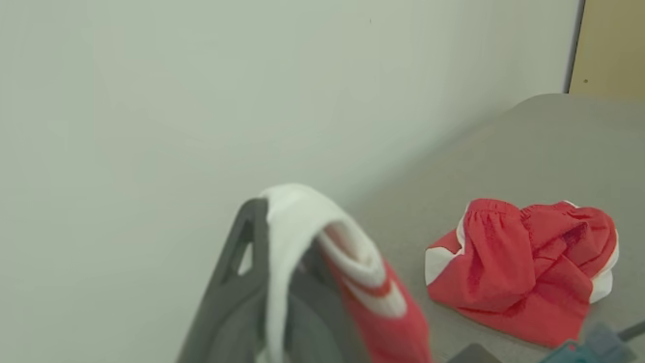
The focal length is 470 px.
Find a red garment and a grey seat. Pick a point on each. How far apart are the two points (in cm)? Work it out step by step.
Red garment: at (535, 252), depth ≈ 43.4 cm
Grey seat: at (625, 157), depth ≈ 76.5 cm
Gap across the image ≈ 34.2 cm
Depth gap = 76.5 − 43.4 = 33.1 cm
Distance = √(gap across the image² + depth gap²) = √(34.2² + 33.1²) = 47.6 cm
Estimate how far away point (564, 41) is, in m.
1.59
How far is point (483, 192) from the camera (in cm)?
68.8
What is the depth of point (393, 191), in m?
0.73
